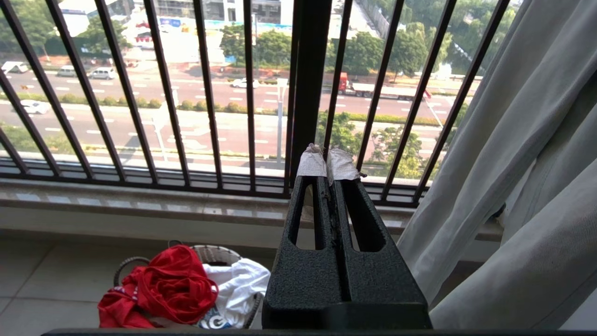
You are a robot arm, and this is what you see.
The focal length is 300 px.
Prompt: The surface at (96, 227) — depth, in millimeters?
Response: 1254mm or so.

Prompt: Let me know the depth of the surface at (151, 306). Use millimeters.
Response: It's 781mm away.

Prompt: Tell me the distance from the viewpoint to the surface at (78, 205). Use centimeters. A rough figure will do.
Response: I'd say 115cm.

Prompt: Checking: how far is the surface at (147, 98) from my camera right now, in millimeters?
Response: That's 987mm.

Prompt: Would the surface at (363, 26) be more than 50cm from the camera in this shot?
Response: yep

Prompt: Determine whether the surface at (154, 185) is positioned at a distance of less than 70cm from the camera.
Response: nope

